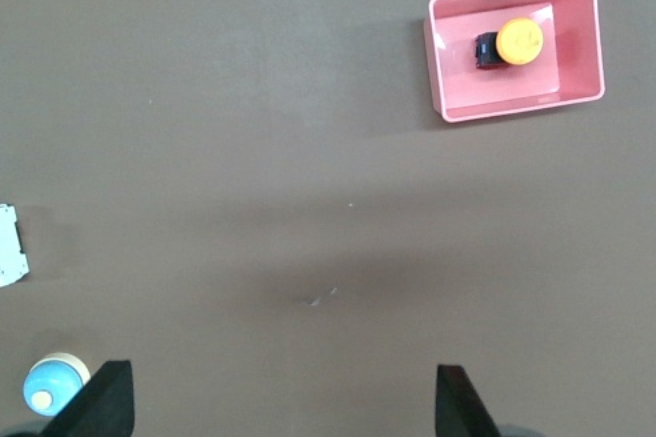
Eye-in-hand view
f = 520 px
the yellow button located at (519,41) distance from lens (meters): 0.436
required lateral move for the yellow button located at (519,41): right
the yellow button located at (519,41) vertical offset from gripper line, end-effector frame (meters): up by 0.153
